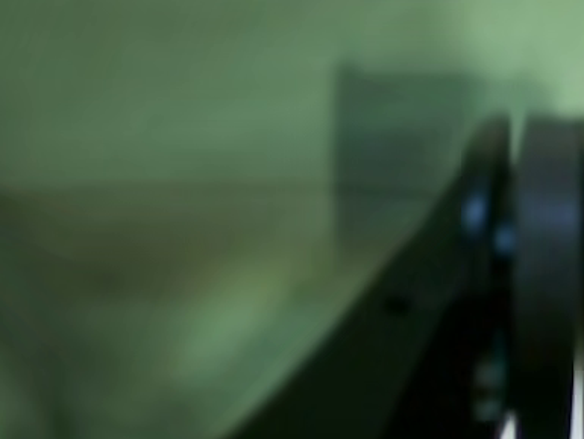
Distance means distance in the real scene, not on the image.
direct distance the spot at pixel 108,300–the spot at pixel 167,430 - 32 millimetres.
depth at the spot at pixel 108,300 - 178 millimetres.
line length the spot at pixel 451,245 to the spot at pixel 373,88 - 70 millimetres.
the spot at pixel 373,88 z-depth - 154 millimetres.
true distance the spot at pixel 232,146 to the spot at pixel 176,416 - 62 millimetres.
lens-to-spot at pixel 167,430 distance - 190 millimetres.
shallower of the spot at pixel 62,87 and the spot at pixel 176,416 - The spot at pixel 62,87.
